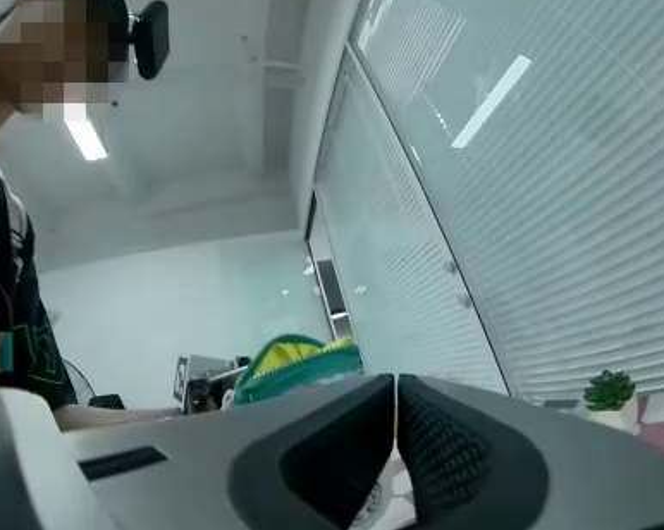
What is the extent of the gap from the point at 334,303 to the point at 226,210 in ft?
4.85

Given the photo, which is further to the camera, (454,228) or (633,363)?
(454,228)

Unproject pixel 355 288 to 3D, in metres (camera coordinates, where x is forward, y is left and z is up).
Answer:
(1.481, -0.129, -0.133)

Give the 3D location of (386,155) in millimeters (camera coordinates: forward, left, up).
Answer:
(901, -188, 407)

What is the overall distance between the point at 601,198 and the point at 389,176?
2.367ft

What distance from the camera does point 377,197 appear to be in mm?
1032

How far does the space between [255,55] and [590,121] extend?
2395mm

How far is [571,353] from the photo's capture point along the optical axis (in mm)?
343

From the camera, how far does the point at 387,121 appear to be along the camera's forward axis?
31.64 inches

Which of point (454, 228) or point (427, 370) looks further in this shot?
point (427, 370)

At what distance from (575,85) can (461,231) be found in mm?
418

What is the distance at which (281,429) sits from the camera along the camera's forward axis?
71mm

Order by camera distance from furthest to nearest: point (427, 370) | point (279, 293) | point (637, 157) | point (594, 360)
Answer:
point (279, 293) > point (427, 370) > point (594, 360) > point (637, 157)

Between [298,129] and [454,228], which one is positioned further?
[298,129]

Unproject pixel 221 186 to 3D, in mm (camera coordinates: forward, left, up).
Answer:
(2814, 1242, 834)

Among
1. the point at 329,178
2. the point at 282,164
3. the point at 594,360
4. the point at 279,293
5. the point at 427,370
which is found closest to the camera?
the point at 594,360

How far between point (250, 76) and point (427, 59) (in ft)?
6.51

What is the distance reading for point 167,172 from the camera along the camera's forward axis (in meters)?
2.63

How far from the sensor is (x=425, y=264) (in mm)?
779

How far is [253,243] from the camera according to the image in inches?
101.75

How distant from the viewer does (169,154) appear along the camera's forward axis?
8.037 feet

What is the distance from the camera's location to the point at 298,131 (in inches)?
85.90

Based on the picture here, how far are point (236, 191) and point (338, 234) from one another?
169.5 cm
